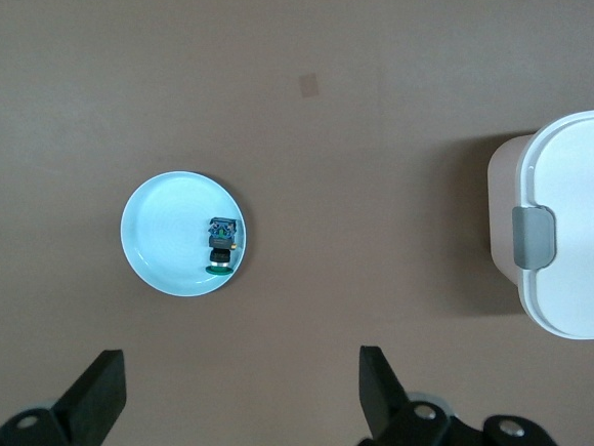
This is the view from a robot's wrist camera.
Question: What lateral offset separates the light blue plate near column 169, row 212 from the gripper's fingertips? I need it in cm. Format: JSON Positive means right.
Answer: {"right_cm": -13.8}

Question: how much further forward from the gripper tips to the light blue plate
I need it in cm. Format: JSON
Answer: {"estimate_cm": 42.4}

